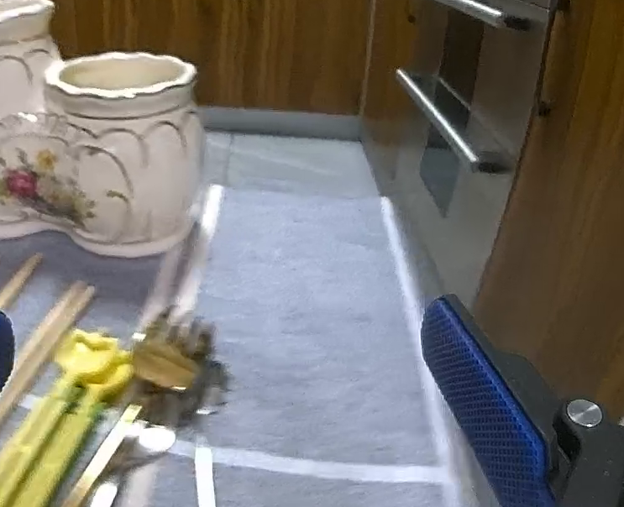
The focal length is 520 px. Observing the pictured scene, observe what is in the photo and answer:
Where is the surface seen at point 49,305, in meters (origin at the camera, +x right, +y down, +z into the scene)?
(-0.128, 0.030, 0.234)

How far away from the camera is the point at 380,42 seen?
1445 millimetres

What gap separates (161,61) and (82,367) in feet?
0.59

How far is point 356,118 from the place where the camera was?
5.620 ft

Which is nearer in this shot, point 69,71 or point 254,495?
point 254,495

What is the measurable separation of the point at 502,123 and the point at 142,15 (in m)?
1.24

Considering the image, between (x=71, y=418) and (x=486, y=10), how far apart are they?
689 mm

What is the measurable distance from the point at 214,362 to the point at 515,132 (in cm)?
58.5

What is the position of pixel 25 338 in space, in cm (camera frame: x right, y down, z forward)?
(-13.0, 4.4, 21.3)

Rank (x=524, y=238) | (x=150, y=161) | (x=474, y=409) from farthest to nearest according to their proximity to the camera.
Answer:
(x=524, y=238)
(x=150, y=161)
(x=474, y=409)

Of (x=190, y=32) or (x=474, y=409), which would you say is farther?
(x=190, y=32)

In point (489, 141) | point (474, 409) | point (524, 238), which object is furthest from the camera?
point (489, 141)

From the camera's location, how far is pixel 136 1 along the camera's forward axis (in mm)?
1417

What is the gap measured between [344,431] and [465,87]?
2.516ft

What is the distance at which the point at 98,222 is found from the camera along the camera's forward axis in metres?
0.25

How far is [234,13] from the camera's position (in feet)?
4.84

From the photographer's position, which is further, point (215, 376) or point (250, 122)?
point (250, 122)

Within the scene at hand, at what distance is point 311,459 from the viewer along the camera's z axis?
0.19 metres

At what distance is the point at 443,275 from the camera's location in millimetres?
931

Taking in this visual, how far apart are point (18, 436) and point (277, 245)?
182mm

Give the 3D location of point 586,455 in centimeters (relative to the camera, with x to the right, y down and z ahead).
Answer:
(4.3, 3.2, 6.8)

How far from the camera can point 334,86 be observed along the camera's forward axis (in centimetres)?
164.6

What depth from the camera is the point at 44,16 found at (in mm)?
227
